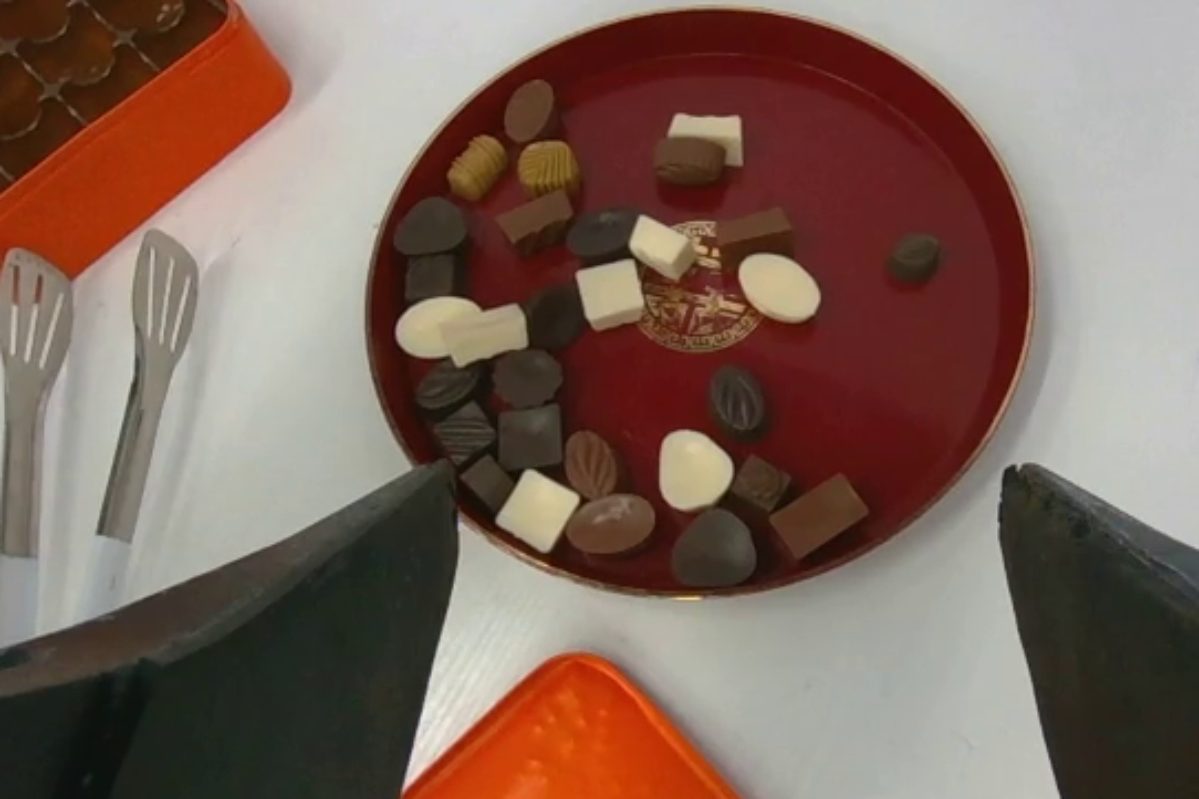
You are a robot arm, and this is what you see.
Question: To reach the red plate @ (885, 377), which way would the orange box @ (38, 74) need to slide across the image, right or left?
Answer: right

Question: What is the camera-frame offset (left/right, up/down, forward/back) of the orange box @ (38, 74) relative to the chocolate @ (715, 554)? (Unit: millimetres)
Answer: 339 millimetres left, then 222 millimetres up, then 89 millimetres forward

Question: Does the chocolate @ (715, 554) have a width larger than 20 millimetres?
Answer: yep

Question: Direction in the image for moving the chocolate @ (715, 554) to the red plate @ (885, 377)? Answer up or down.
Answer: up

